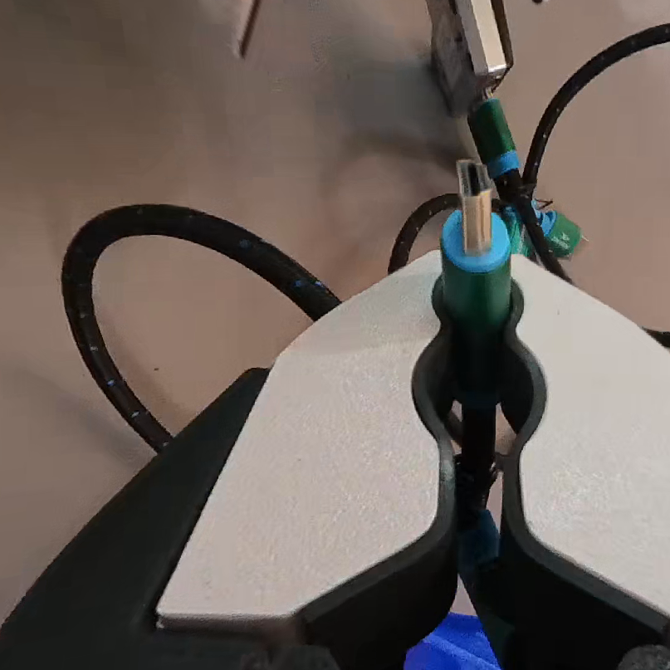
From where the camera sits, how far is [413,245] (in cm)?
29.8

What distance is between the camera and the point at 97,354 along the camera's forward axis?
0.21 m

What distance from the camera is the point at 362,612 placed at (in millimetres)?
69

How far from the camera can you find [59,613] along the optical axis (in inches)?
2.90

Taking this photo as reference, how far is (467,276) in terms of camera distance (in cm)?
9.6

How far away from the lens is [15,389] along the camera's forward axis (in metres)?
0.23
